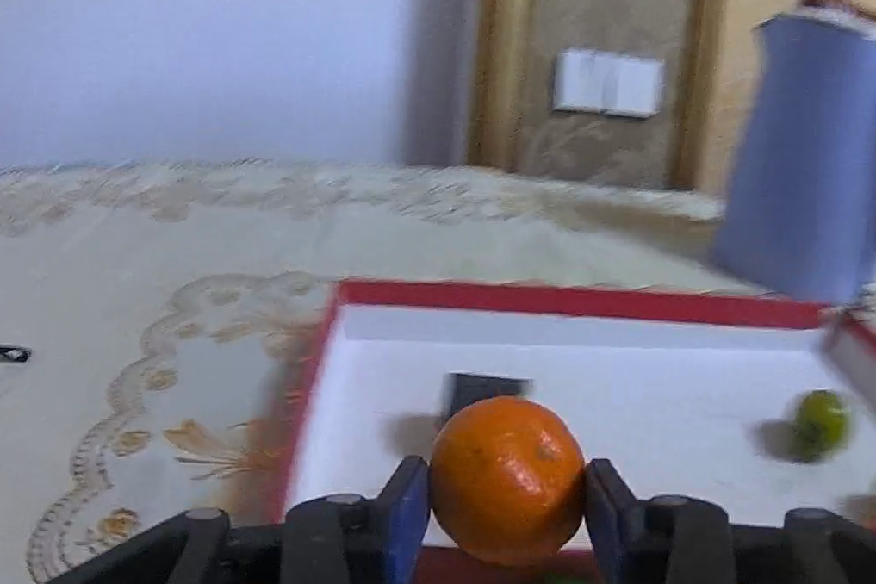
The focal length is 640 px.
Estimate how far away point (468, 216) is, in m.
0.558
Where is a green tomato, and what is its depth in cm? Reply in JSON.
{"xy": [822, 418], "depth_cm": 27.7}
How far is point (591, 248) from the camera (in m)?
0.527
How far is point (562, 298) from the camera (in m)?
0.355
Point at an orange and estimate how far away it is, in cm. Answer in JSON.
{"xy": [506, 484], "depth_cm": 12.8}
